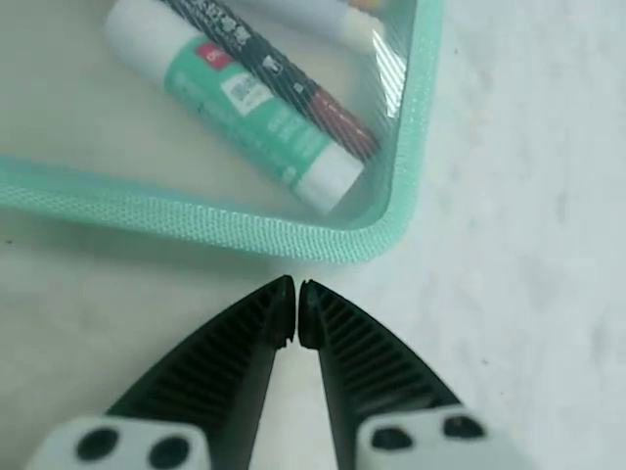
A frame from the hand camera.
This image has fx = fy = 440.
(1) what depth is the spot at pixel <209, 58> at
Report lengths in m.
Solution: Maybe 0.159 m.
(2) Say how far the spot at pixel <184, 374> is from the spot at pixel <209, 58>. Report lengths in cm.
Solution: The distance is about 11.3 cm.
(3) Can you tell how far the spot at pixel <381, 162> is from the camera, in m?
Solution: Estimated at 0.170 m.
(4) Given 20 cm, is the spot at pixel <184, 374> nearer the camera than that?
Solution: Yes.
